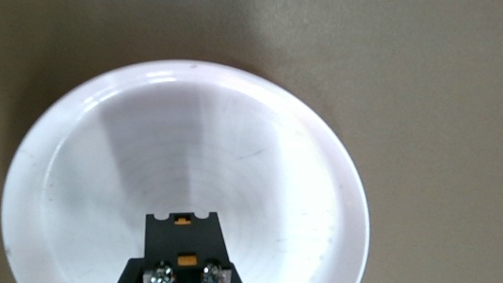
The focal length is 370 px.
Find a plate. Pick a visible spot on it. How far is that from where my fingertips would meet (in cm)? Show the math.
Where the fingertips would meet: at (185, 282), depth ≈ 16.4 cm
Plate: at (176, 136), depth ≈ 18.6 cm
Ahead = object depth - fingertip depth = 18.6 - 16.4 = 2.2 cm
Right of the fingertips ≈ -0.6 cm
Down from the fingertips ≈ -6.7 cm
Total distance = √(ahead² + right² + down²) = √(2.2² + (-0.6)² + (-6.7)²) = 7.1 cm
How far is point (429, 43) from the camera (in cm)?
17.2
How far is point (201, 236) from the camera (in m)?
0.145
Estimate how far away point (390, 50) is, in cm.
17.3
